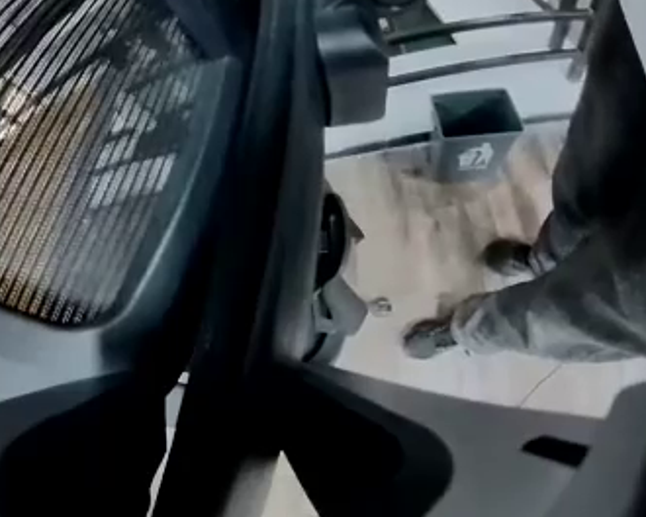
From the lens, pixel (382, 234) is about 1173 mm away.
The distance from the camera to pixel (486, 112) is 973 mm.
Looking through the camera, pixel (441, 286) is about 1086 mm away.
The segment joining pixel (382, 234) and pixel (408, 281) has a length of 199 mm.
The image puts pixel (431, 355) at a depth of 1027 mm.
The camera is separated from pixel (429, 326) by 1071 mm.
